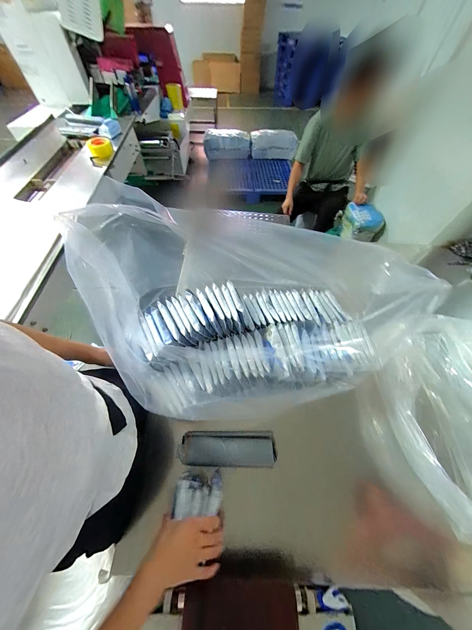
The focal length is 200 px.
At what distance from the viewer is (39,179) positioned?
42.23 inches

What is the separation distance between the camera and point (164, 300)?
0.545 m

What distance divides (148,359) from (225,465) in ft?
1.059

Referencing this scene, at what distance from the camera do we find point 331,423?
90.7 centimetres

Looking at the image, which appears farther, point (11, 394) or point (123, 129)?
point (123, 129)

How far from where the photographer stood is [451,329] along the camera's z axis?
601 mm

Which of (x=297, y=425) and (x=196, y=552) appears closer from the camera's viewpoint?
(x=196, y=552)

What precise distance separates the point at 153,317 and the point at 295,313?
1.288ft

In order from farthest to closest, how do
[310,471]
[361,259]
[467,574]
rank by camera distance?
[310,471] > [467,574] > [361,259]

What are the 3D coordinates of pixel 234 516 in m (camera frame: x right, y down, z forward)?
(-0.007, 0.776, 0.787)

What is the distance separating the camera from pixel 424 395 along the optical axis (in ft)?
2.011

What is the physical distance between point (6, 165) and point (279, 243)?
1712mm

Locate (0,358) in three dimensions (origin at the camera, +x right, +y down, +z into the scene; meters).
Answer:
(-0.214, 0.039, 0.185)

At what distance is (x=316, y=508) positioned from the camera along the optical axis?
0.773m

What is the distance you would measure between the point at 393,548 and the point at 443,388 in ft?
1.621

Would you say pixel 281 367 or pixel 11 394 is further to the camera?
pixel 281 367

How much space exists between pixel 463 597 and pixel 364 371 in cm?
53.7

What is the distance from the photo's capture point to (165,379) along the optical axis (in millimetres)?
476

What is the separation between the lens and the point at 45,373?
214mm

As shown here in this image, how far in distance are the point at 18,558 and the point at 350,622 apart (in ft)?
1.824

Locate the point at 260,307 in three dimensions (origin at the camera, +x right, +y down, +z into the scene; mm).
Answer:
(74, -23, 615)

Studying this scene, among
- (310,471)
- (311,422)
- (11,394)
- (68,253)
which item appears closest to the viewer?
(11,394)

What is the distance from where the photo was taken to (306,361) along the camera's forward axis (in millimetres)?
481
